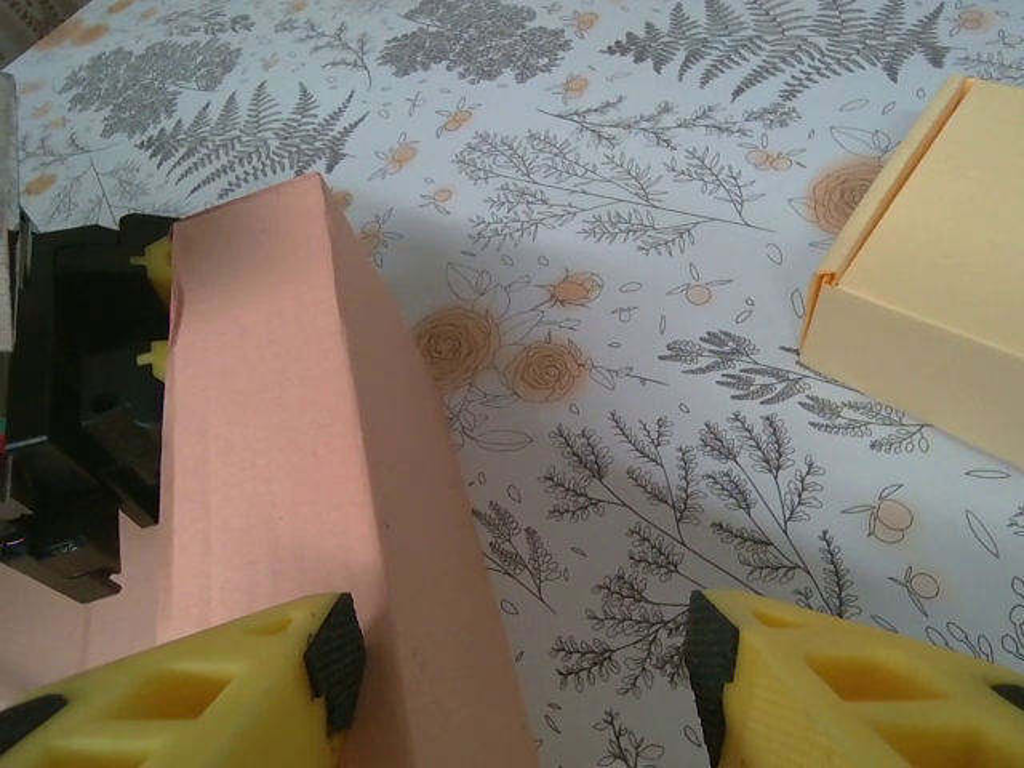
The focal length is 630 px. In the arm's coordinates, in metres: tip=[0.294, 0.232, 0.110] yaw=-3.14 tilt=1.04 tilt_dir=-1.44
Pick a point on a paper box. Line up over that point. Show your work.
Paper box: at (916, 308)
Where the gripper would land: (600, 699)
Gap right in the picture: about 0.099 m
Gap up in the picture: about 0.086 m
Picture right, in the arm's axes = (cos(yaw), sin(yaw)) = (cos(-3.14), sin(-3.14)) = (-1.000, -0.002)
Picture up, in the arm's axes = (-sin(yaw), cos(yaw)) = (0.002, -1.000)
Move = gap right * picture right + gap up * picture up = 0.099 * (-1.000, -0.002) + 0.086 * (0.002, -1.000) = (-0.099, -0.086) m
Target = tip + move = (0.294, 0.232) + (-0.099, -0.086) = (0.195, 0.146) m
Length of the move = sqrt((-0.099)^2 + (-0.086)^2) = 0.131 m
Lined up to begin with (within 0.02 m)? 0.131 >= 0.02, so no
